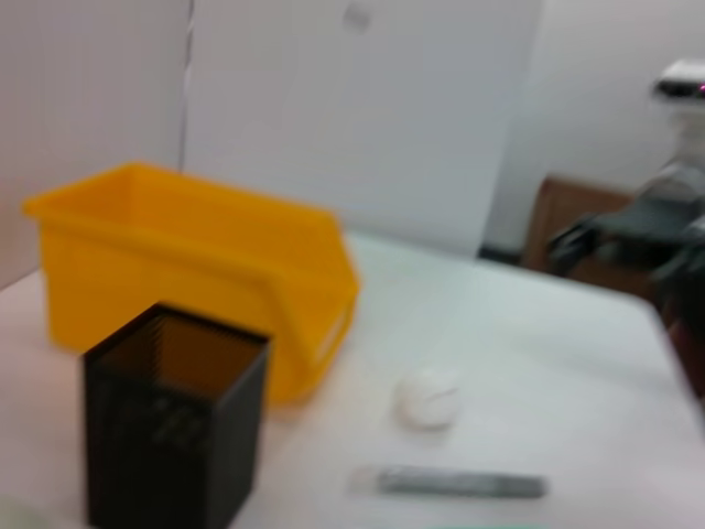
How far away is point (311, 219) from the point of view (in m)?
0.539

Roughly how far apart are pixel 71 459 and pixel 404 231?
53.6 centimetres

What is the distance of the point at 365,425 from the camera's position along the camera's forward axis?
1.592 feet

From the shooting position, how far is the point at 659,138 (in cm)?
265.1

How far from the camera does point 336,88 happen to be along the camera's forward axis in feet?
2.631

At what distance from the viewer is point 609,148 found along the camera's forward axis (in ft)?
8.797

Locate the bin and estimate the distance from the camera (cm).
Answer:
(186,265), 43.9 cm

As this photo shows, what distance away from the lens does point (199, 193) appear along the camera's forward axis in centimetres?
55.5

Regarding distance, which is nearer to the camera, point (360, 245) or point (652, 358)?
point (652, 358)

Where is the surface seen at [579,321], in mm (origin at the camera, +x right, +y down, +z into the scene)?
(247, 57, 711)

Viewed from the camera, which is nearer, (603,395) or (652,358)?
(603,395)

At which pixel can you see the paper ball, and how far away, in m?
(427, 400), 0.483 m

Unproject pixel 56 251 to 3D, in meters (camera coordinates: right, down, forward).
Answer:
(-0.197, -0.011, 0.463)

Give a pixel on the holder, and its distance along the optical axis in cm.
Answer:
(176, 429), 31.6 cm

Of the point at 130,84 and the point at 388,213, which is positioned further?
the point at 388,213

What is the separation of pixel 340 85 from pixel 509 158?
206.0cm

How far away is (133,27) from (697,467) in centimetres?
64.0

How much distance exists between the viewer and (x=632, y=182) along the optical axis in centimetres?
272.8

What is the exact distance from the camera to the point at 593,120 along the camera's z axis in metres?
2.645

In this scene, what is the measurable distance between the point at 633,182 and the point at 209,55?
7.657 ft
